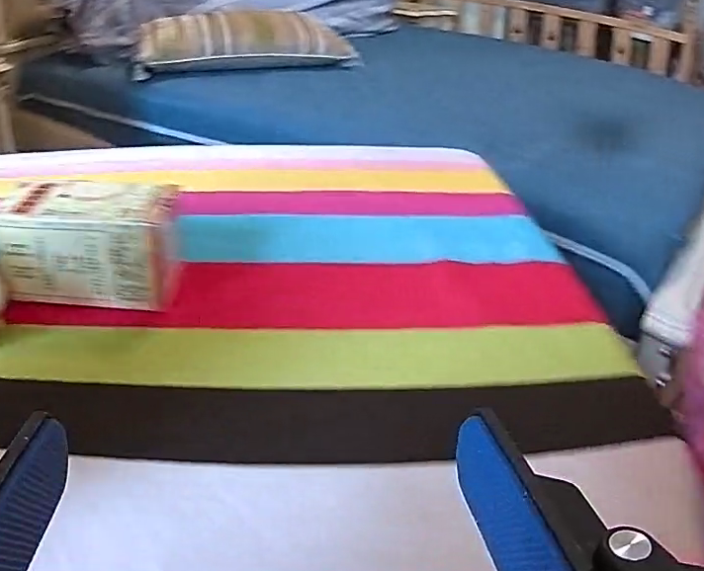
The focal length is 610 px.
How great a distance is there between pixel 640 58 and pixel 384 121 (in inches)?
93.37

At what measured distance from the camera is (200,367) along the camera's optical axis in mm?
269

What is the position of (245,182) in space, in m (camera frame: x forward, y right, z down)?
(0.453, -0.080, -0.078)

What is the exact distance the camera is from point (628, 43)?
277.1 centimetres

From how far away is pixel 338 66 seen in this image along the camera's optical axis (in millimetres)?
1502

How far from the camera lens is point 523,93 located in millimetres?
1374

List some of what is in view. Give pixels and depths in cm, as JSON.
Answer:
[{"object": "blue cover", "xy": [455, 97], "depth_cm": 128.6}, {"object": "striped tablecloth", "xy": [260, 505], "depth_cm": 20.7}]

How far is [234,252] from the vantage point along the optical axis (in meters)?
0.360

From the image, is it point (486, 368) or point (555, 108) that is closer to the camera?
point (486, 368)

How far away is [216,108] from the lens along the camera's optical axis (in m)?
1.202

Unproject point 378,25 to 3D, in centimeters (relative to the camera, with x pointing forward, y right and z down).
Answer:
(224.8, 12.5, -101.7)

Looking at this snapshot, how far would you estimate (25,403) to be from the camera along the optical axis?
0.234 metres

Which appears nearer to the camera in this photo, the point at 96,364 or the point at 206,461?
the point at 206,461

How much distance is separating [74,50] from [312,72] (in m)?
0.859

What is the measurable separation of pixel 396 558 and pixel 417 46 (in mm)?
1944

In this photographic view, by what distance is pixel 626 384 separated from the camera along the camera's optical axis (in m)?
0.274

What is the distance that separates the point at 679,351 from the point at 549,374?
57.4 cm

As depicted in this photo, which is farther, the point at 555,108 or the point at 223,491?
the point at 555,108
